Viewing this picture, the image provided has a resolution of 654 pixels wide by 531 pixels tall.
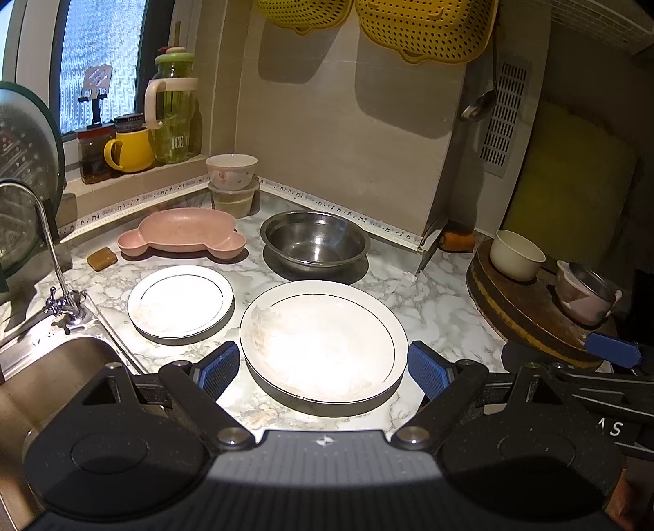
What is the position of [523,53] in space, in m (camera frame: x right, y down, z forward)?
(0.445, -0.496, 0.444)

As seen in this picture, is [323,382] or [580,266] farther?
[580,266]

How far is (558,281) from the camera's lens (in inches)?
17.37

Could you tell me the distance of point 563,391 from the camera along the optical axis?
0.067m

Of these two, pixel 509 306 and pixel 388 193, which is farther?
pixel 388 193

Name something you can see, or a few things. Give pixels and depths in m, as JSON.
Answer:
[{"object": "large plate", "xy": [323, 339], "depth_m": 0.377}]

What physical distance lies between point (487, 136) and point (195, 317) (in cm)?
69.4

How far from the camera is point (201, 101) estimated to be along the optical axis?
0.575m

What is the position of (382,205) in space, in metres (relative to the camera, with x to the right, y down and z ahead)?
(0.106, -0.128, 0.557)

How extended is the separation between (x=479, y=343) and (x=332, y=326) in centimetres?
23.8

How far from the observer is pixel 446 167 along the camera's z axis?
49.6 cm

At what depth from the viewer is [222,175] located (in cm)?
57.2

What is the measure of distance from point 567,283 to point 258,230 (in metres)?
0.606

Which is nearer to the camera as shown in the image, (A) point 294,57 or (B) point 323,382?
(B) point 323,382

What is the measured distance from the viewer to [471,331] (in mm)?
457

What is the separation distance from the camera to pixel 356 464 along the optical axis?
5.2 centimetres

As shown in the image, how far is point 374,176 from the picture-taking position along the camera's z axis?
53.8cm

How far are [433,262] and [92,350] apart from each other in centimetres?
64.5
